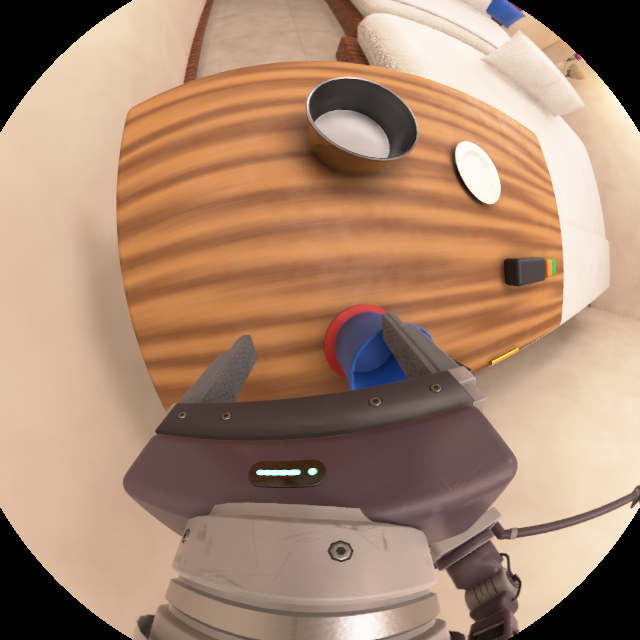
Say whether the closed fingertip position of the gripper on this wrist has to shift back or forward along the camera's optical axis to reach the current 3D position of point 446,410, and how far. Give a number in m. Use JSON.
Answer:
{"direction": "back", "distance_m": 0.131}

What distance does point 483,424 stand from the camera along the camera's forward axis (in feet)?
0.140

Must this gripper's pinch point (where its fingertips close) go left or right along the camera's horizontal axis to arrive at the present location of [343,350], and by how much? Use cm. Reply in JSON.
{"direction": "right", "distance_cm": 2.7}

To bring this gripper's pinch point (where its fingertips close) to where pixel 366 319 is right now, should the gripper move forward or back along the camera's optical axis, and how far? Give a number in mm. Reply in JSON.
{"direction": "forward", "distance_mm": 50}

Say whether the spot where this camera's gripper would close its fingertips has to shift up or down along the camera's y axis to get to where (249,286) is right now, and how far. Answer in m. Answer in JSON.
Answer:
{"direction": "up", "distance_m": 0.054}

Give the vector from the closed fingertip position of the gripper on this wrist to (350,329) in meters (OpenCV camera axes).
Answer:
(0.035, -0.004, 0.053)

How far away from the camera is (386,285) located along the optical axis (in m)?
0.276

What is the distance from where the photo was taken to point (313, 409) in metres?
0.067

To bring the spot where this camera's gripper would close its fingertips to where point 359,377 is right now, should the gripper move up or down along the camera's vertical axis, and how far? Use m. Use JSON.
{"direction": "down", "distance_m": 0.057}

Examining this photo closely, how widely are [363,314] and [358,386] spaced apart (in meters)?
0.083

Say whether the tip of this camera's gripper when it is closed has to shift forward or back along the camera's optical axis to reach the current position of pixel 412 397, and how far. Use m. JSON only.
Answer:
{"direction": "back", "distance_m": 0.123}

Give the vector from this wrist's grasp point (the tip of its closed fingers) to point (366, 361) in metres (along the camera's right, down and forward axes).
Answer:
(0.063, 0.040, 0.100)

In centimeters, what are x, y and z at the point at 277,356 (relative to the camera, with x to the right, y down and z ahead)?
(-5.3, 4.6, 27.4)

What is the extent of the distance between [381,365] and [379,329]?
0.119 meters

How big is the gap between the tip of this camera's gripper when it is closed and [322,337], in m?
0.093

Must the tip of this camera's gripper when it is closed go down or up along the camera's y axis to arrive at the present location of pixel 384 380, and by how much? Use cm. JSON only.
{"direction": "down", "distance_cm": 5.9}

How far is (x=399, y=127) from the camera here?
0.196m

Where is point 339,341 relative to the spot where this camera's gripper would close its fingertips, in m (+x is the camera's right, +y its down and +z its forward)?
(0.025, 0.010, 0.067)

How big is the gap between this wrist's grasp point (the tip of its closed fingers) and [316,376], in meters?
0.119

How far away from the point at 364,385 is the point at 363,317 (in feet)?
0.260
